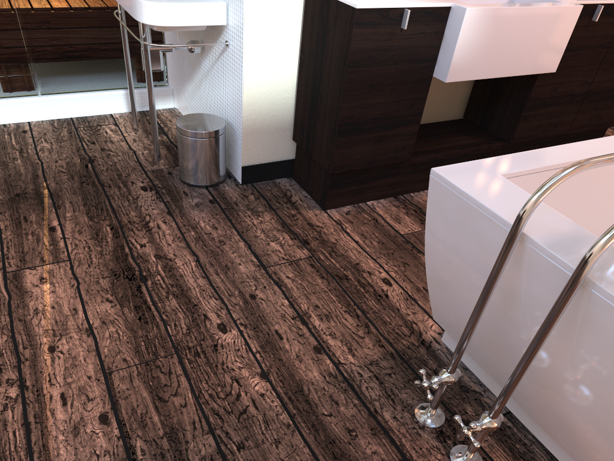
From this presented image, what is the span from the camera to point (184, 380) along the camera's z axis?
155cm

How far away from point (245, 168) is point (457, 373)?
1.43 m

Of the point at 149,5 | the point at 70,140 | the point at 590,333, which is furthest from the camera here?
the point at 70,140

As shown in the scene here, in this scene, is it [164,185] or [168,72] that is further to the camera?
[168,72]

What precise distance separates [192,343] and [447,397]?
2.62 feet

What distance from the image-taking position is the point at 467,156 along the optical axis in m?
2.59

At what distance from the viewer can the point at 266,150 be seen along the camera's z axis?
2.44 metres

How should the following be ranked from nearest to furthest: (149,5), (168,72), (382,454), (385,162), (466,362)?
(382,454) → (466,362) → (149,5) → (385,162) → (168,72)

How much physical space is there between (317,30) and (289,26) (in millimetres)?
146

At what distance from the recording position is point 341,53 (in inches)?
76.3

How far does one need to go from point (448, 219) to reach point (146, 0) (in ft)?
4.91

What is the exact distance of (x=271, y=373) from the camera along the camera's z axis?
5.25ft

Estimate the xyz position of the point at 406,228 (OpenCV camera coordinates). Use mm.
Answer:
(433, -99, 2306)

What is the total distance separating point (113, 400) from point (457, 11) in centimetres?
176

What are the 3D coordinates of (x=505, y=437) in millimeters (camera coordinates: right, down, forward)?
(558, 522, 1497)

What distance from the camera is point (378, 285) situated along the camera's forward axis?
1.97 meters

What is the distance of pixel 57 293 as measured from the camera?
1.79 metres

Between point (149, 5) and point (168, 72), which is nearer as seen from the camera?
point (149, 5)

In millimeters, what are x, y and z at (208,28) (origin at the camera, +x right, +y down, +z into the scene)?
(-444, -1004, 2391)

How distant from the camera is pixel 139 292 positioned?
183 cm

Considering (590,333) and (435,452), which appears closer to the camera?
(590,333)

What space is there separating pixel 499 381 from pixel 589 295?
23.3 inches

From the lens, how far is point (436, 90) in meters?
2.70
